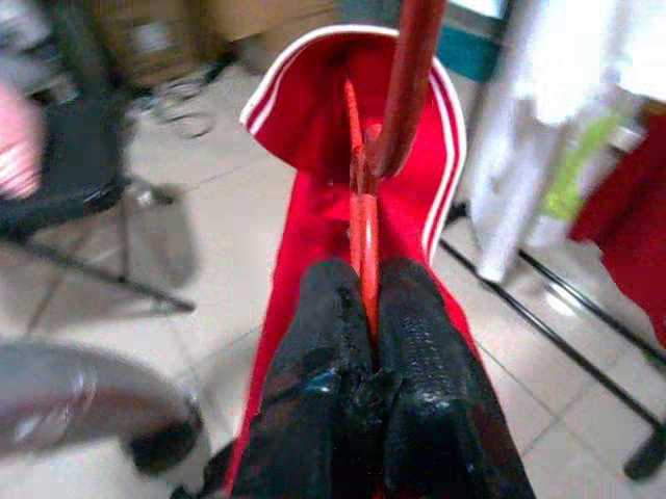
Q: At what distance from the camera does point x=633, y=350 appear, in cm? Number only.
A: 93.8
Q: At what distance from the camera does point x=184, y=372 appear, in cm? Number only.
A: 91.3
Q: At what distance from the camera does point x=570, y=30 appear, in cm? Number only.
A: 61.7
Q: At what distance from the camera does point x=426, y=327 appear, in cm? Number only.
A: 6.6
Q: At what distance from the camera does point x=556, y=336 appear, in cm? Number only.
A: 97.4
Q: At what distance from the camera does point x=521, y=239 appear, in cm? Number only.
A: 91.6
